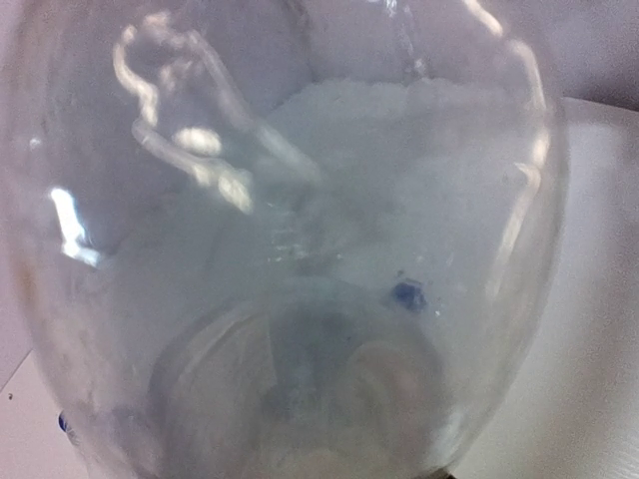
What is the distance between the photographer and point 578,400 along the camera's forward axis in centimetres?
15.6

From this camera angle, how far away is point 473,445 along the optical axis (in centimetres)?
16.9

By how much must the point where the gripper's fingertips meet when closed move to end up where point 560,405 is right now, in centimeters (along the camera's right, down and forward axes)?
(15.6, 5.7, 6.7)

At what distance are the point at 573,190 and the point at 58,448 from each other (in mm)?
635

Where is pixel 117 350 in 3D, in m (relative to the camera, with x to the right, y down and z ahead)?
(-0.309, 0.180, 0.442)

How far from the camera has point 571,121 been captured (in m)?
0.327

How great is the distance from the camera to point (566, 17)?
30.7 centimetres

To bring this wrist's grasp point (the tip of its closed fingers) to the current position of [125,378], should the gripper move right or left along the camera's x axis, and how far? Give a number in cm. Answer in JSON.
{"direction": "left", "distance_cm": 28.1}

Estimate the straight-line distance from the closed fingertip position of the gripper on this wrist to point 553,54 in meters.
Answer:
0.535

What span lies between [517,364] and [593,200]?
18.2 centimetres

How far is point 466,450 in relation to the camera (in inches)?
6.64

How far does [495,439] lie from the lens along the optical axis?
165 mm

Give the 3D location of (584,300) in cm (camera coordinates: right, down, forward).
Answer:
(20.0, 5.0, 19.7)

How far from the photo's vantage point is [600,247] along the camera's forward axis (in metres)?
0.216

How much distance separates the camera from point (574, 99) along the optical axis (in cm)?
35.1

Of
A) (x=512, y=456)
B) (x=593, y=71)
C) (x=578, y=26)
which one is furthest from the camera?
(x=593, y=71)

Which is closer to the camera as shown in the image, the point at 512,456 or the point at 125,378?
the point at 512,456

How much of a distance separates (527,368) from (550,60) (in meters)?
0.439

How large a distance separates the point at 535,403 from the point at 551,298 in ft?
0.268

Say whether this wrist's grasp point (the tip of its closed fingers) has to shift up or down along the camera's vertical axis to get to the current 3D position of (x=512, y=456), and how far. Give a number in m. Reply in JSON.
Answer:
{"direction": "down", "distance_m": 0.083}

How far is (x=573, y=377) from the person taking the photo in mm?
167

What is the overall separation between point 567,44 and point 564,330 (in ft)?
1.324

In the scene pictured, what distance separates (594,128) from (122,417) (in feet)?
2.397

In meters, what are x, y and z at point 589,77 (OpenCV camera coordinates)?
(0.390, -0.225, 0.341)

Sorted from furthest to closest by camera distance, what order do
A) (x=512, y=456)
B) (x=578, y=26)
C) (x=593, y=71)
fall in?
(x=593, y=71)
(x=578, y=26)
(x=512, y=456)

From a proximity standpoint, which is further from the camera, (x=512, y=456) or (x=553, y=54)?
(x=553, y=54)
